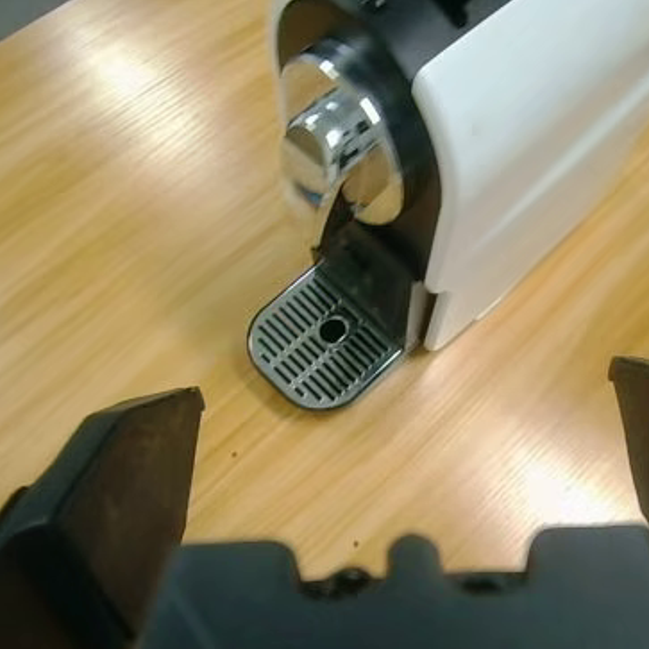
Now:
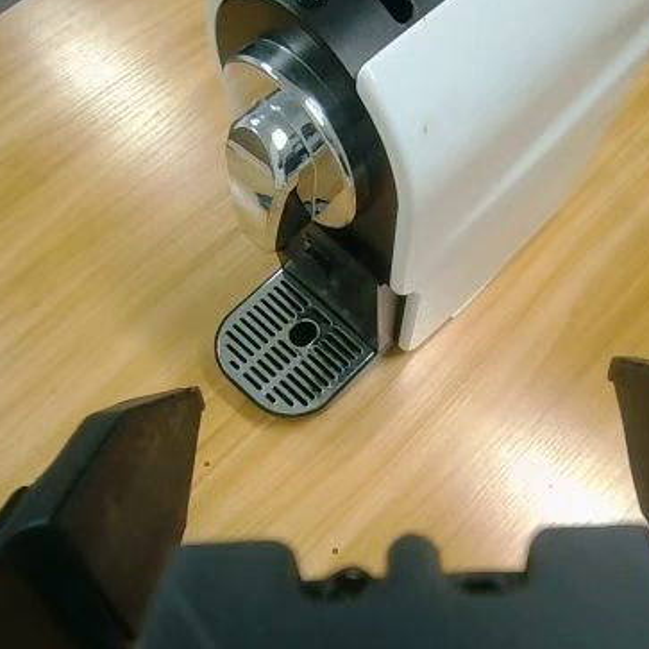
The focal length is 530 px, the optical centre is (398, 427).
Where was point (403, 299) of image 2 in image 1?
[434, 298]
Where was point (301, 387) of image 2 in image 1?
[328, 382]
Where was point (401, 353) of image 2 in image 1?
[426, 352]
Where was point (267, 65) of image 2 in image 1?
[328, 64]
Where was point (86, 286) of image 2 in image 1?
[123, 279]
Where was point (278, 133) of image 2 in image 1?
[332, 130]
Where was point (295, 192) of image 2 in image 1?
[343, 189]
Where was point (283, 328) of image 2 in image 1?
[313, 324]
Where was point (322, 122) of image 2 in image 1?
[376, 120]
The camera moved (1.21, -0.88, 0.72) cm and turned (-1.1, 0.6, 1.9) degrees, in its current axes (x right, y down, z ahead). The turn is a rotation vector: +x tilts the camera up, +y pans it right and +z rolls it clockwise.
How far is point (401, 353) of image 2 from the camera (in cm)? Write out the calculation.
In image 1: (426, 352)
Lens distortion: small
With the camera's turn undone = (426, 352) rotated by (1.1, -0.6, -1.9) degrees = (418, 341)
Disparity in x = 418 − 401 = 17 px
Pixels from centre = 418 − 398 = 20 px
Depth = (focal length × move right − pixels from centre × move ahead) / disparity = (530 × 1.21 − 20 × 0.72) / 17 = (641.3 − 14.4) / 17 = 626.9 / 17 = 36.9 cm
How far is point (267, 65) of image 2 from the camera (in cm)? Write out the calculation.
In image 1: (328, 64)
Lens distortion: small
With the camera's turn undone = (328, 64) rotated by (1.1, -0.6, -1.9) degrees = (309, 51)
Disparity in x = 309 − 267 = 42 px
Pixels from centre = 309 − 398 = -89 px
Depth = (focal length × move right − pixels from centre × move ahead) / disparity = (530 × 1.21 − (-89) × 0.72) / 42 = (641.3 − (-64.08)) / 42 = 705.38 / 42 = 16.8 cm
